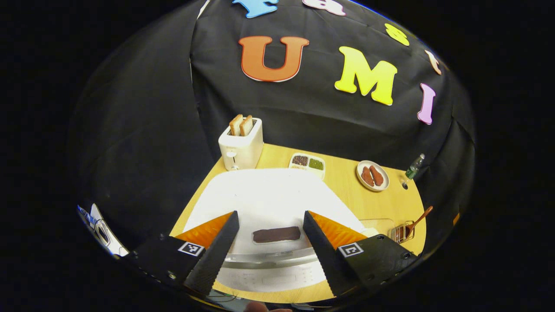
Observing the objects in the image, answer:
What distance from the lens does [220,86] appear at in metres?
0.534

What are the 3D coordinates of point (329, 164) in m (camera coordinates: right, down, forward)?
(0.233, 0.026, 0.588)

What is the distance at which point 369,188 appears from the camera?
45.9cm

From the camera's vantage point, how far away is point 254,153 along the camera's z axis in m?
0.479

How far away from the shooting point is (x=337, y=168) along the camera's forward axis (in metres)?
0.567

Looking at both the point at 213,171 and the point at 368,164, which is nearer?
the point at 213,171

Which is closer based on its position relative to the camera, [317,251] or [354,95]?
[317,251]

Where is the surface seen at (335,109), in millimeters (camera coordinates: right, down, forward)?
(272, -264, 572)

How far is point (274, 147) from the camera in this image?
64.3 cm

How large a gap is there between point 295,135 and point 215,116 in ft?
1.439

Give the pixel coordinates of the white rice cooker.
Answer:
(269, 195)

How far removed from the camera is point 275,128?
665mm

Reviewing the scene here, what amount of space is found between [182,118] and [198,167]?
36.0 centimetres

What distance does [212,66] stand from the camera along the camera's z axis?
0.453 m

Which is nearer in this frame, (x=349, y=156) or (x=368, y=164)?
(x=368, y=164)

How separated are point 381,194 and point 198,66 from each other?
1065 mm

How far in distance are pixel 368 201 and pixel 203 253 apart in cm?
54.9

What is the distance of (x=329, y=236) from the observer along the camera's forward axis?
0.307ft
